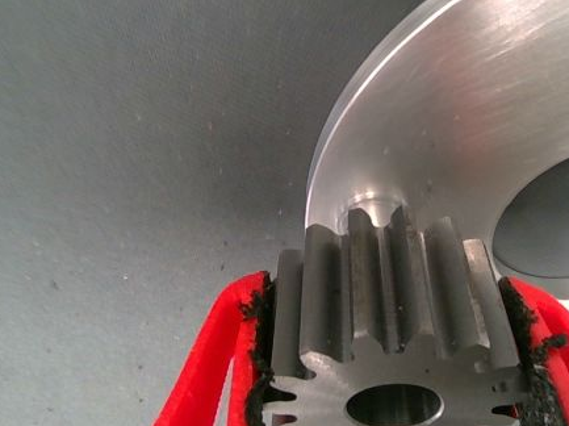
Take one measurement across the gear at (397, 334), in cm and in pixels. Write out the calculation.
Actual size ≈ 3.6 cm
Edges: (275, 327), (513, 341)
Size in pixels = √((513 - 275)² + (341 - 327)²) = 238 px
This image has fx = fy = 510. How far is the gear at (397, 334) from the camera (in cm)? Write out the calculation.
Distance = focal length × actual size / size in pixels = 510 × 3.6 / 238 = 7.7 cm
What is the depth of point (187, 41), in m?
0.10
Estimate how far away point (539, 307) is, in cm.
8.0
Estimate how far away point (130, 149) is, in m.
0.11
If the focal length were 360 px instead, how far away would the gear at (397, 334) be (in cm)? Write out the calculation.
Distance = focal length × actual size / size in pixels = 360 × 3.6 / 238 = 5.4 cm
